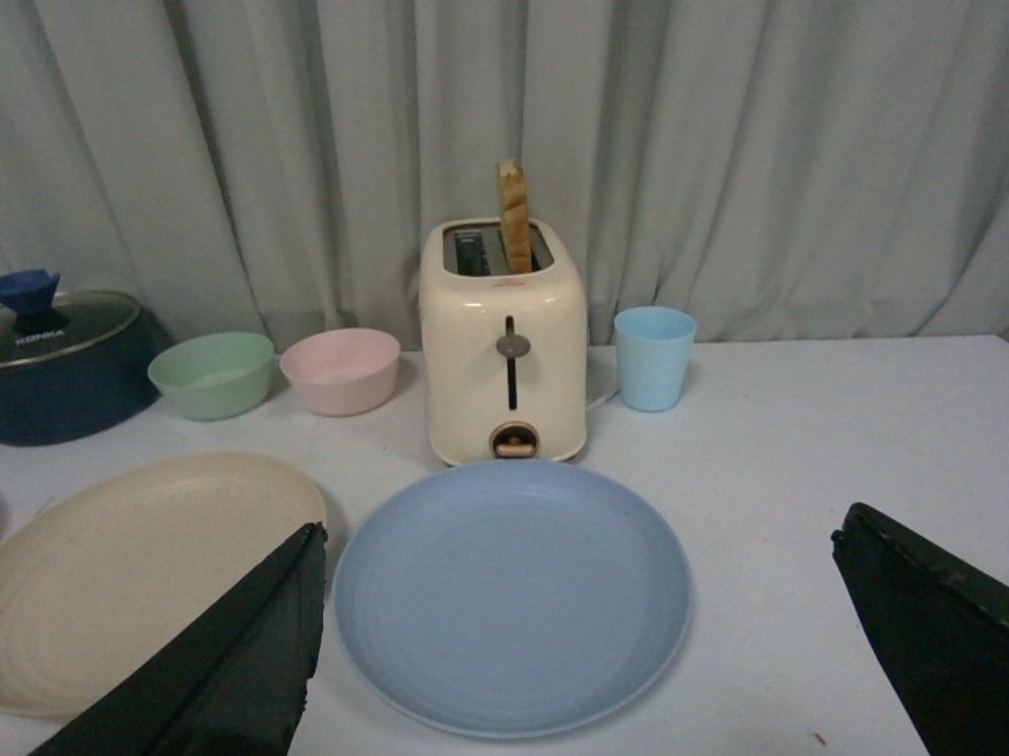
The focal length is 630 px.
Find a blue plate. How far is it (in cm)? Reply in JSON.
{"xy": [513, 594], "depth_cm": 41.0}
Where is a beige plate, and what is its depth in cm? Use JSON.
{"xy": [106, 575], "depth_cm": 43.6}
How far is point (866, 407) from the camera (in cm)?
60.7
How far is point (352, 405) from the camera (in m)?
0.606
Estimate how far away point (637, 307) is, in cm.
63.2
